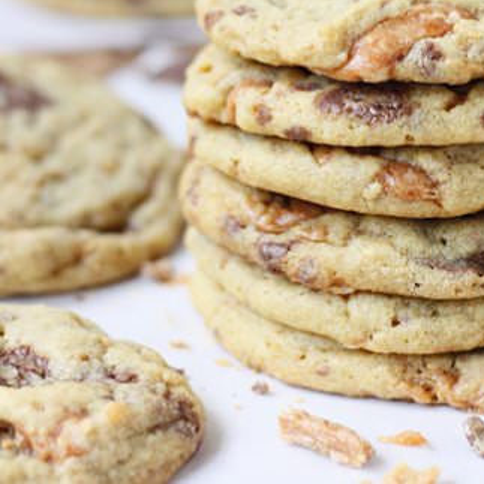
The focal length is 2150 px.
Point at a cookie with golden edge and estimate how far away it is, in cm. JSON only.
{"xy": [400, 242], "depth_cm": 35.4}
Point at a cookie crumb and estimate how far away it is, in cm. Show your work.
Location: (324, 438)
Opposite edges: (277, 417), (370, 457)
Span in the image = sqrt((370 - 277)**2 + (457 - 417)**2) = 101 px
Actual span ~ 1.6 cm
Depth = focal length * actual span / span in the image = 2150 * 1.6 / 101 = 34.1 cm
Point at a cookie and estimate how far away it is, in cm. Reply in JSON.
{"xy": [403, 104], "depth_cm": 34.6}
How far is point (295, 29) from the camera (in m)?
0.350
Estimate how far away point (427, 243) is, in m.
0.355
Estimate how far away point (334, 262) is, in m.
0.353
